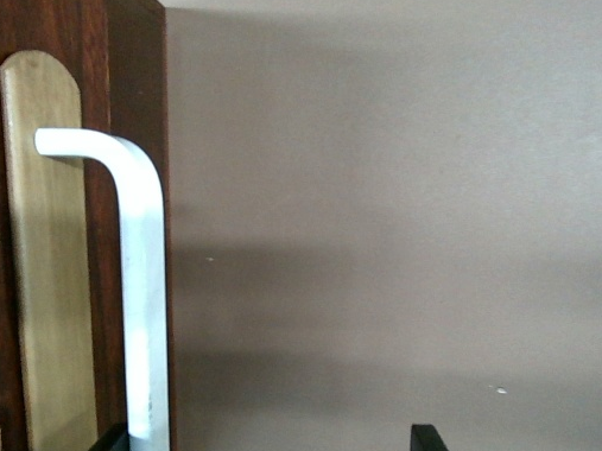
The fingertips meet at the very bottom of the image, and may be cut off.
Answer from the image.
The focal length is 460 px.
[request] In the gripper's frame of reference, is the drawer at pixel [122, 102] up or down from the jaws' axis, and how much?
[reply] Up by 138 millimetres.
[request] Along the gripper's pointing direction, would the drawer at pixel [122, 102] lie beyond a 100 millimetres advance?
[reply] No.
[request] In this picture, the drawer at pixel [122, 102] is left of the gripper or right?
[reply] left
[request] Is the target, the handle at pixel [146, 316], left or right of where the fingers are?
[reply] left
